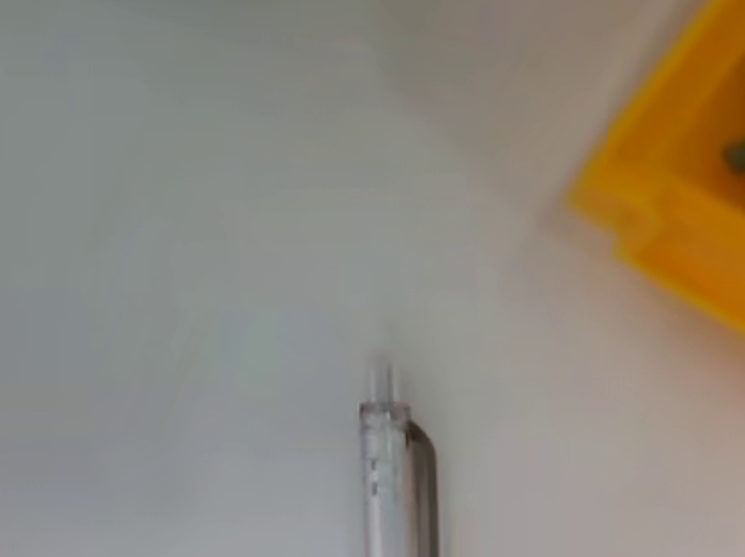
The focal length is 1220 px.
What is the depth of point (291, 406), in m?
0.271
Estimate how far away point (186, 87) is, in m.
0.294
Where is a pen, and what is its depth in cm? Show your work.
Location: (402, 521)
Edge pixels: (367, 498), (435, 495)
Apparent span = √((435 - 367)² + (498 - 495)²) = 68 px
Physical span ≈ 1.5 cm
Distance = focal length · physical span / apparent span = 1220 · 1.5 / 68 = 26.9 cm
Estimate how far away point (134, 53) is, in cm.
29.7
